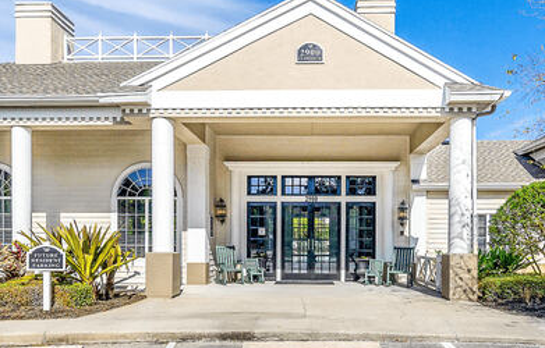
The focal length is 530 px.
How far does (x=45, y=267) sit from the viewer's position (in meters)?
8.65

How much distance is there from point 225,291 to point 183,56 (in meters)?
5.07

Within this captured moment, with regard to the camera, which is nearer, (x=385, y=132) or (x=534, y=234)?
(x=534, y=234)

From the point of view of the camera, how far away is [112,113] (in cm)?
1178

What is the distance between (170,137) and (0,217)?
19.4ft

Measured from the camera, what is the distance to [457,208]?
1025 centimetres

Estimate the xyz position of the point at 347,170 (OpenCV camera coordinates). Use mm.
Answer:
(2126, -95, 14955)

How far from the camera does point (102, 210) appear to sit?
44.6ft

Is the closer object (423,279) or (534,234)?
(534,234)

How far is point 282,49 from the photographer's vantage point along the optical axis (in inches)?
429

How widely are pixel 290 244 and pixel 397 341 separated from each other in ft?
26.1

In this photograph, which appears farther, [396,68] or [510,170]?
[510,170]

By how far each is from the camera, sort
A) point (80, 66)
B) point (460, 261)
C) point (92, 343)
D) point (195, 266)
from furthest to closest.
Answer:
point (80, 66) > point (195, 266) > point (460, 261) > point (92, 343)

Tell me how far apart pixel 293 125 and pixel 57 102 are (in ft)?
17.8

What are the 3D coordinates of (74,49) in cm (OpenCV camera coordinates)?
(-611, -384, 1679)

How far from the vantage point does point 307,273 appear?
48.8 feet

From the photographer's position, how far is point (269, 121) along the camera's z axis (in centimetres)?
1135

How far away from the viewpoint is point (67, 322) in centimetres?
800

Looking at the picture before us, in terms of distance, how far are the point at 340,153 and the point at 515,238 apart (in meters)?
5.77

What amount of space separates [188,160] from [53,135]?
12.0 ft

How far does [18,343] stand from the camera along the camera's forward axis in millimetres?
7123

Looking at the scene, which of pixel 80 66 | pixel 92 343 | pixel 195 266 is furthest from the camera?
pixel 80 66

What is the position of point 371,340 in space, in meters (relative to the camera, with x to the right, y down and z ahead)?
(1.37, 2.30, 7.21)
